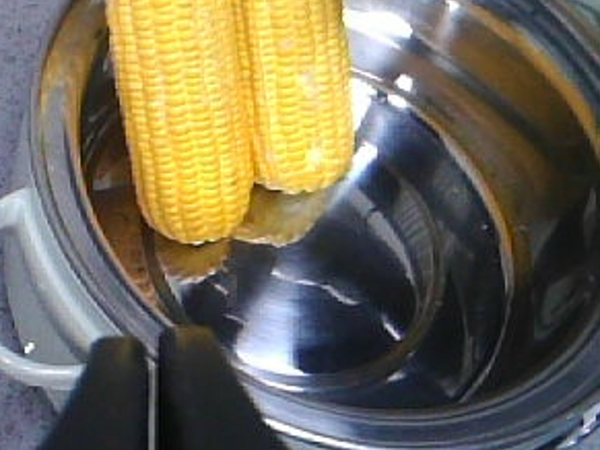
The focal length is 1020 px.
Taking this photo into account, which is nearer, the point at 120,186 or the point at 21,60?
the point at 120,186

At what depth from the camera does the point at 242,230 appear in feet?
1.481

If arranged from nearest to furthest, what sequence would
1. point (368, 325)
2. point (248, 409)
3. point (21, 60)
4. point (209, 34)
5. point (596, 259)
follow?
point (248, 409), point (209, 34), point (596, 259), point (368, 325), point (21, 60)

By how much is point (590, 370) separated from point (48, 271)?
179 millimetres

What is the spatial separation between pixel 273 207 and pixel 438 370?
0.096m

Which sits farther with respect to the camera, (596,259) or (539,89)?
(539,89)

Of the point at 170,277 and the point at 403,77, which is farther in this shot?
the point at 403,77

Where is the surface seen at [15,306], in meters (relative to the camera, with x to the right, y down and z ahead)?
(-0.103, 0.030, 0.367)

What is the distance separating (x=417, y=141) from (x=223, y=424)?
394 millimetres

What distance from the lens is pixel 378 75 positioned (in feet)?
1.564

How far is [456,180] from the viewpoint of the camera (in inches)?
18.58

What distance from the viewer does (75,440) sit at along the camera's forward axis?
0.291 ft

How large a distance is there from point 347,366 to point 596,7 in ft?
0.617

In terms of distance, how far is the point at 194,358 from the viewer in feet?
0.353

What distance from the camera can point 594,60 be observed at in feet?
1.401

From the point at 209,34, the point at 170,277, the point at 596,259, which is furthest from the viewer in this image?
the point at 170,277

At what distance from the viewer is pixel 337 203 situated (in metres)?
0.484

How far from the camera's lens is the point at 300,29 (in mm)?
397

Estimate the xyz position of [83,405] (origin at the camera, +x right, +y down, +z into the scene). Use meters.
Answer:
(-0.020, 0.017, 0.095)

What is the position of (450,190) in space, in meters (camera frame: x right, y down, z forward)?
(0.067, -0.016, 0.474)

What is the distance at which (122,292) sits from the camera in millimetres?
323

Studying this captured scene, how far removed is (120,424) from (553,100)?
369 mm

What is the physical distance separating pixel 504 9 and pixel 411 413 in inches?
7.47
